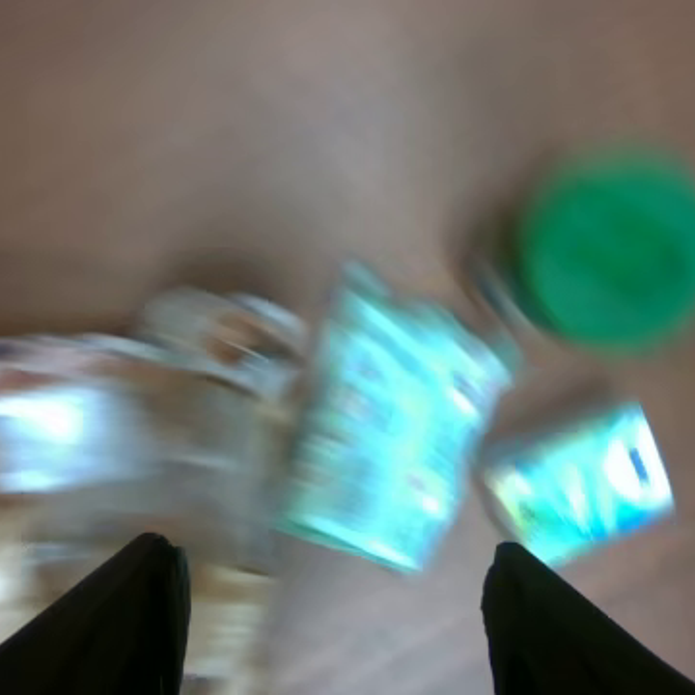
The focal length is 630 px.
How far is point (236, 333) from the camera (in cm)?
26.1
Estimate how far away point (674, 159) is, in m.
0.290
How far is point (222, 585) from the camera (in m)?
0.264
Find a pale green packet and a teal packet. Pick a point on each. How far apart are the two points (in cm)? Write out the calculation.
Pale green packet: at (410, 377), depth ≈ 26.7 cm
Teal packet: at (576, 481), depth ≈ 27.8 cm
Offset in the image plane ≈ 8.9 cm
Depth offset = 27.8 - 26.7 = 1.1 cm
Straight-line distance = √(offset in the image plane² + depth offset²) = √(8.9² + 1.1²) = 9.0 cm
